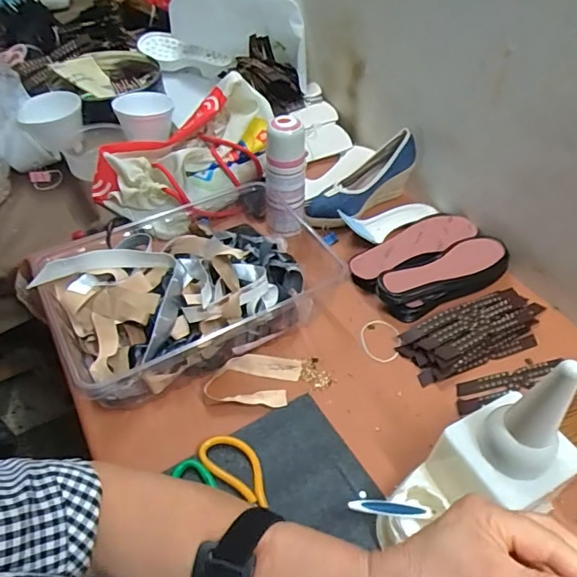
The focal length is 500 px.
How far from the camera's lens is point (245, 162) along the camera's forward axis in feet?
2.926

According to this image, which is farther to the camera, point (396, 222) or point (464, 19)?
point (396, 222)

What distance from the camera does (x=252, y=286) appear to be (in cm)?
65.6

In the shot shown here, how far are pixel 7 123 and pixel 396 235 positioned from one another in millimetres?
794

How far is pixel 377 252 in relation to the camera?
2.646 feet

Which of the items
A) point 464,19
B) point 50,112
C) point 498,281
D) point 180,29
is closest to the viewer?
point 464,19

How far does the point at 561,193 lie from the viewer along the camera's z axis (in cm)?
73.6

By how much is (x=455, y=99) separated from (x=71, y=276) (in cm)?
64.1

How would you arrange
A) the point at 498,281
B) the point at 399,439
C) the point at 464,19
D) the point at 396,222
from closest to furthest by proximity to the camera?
1. the point at 399,439
2. the point at 464,19
3. the point at 498,281
4. the point at 396,222

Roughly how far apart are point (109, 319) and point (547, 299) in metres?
0.656

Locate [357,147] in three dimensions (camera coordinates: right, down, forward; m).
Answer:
(0.139, -0.286, 1.007)

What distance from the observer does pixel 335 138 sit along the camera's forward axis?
1025 mm

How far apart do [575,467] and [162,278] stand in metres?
0.545

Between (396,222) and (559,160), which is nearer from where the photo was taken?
(559,160)

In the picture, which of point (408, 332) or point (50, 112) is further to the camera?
point (50, 112)

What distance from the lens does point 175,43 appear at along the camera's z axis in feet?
4.005

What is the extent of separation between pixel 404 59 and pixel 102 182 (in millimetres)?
558

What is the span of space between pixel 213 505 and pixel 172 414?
350mm

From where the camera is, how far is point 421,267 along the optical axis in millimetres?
758

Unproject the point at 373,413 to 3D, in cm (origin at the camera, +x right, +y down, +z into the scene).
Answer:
(11.1, 16.3, 64.8)

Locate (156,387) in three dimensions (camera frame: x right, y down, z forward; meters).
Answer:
(-0.170, 0.128, 0.639)

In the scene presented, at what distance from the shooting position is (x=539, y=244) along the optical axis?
78.7 cm

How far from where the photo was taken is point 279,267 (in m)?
0.721
